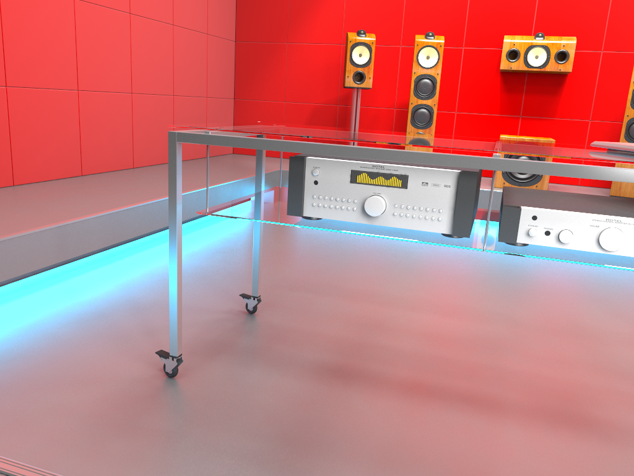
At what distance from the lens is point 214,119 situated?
4763mm

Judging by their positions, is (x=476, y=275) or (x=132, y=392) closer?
(x=132, y=392)

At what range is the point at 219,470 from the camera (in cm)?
116

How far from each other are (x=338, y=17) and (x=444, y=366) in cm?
368

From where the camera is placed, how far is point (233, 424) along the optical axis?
52.2 inches

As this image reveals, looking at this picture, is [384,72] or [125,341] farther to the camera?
[384,72]

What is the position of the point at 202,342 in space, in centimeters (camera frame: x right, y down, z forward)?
(-37, 33, 176)

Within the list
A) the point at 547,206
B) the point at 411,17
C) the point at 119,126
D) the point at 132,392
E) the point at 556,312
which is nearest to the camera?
the point at 547,206

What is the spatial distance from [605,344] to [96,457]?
167cm

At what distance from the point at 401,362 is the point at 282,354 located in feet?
1.21

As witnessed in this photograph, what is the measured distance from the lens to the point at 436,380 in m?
1.60

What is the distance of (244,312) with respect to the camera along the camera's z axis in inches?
79.6

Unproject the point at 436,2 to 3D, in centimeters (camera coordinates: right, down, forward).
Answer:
(94, -186, 434)

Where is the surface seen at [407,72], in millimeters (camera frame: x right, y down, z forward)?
(742, -1364, 4522)

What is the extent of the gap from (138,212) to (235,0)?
3.00 metres

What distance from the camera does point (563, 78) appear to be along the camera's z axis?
4.17 meters

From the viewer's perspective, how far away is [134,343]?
172cm

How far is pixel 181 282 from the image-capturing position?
146 cm

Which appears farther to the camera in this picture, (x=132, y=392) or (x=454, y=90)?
(x=454, y=90)

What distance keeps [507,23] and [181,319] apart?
378 cm

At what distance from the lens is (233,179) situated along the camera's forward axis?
3558mm

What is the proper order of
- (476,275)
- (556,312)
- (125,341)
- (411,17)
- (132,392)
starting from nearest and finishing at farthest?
1. (132,392)
2. (125,341)
3. (556,312)
4. (476,275)
5. (411,17)

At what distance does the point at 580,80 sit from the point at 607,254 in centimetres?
346
